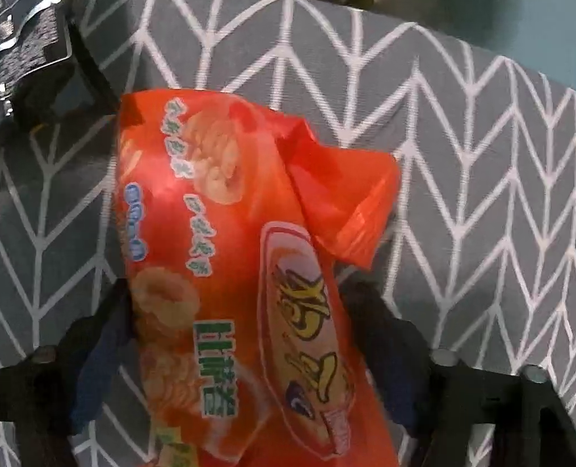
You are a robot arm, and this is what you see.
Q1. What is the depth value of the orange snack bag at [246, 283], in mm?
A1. Somewhere near 94 mm.

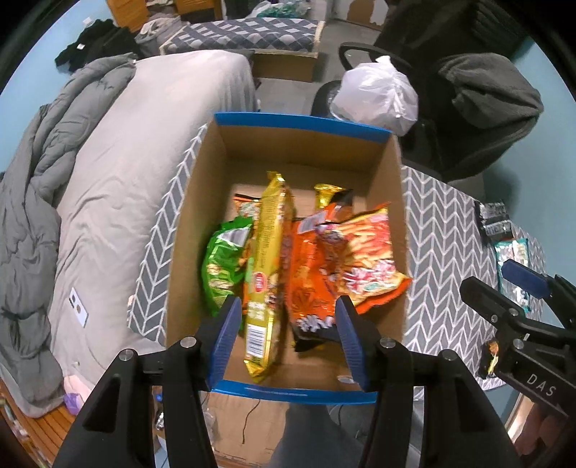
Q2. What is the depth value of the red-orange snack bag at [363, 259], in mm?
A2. Somewhere near 164 mm.

